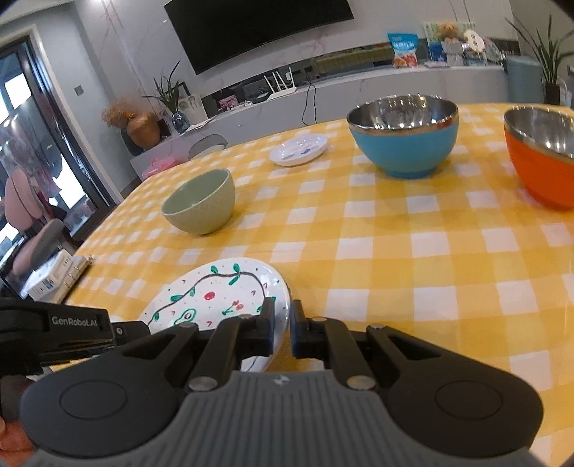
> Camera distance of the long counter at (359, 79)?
Approximately 130.5 centimetres.
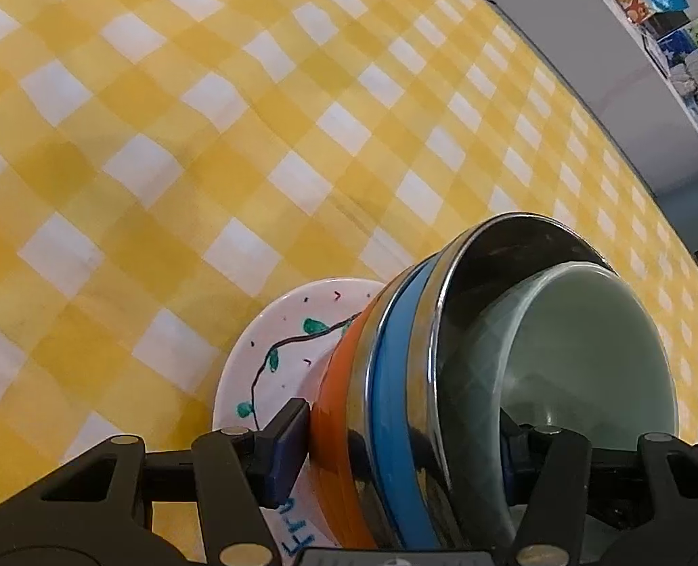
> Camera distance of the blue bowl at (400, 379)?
Approximately 11.0 centimetres.
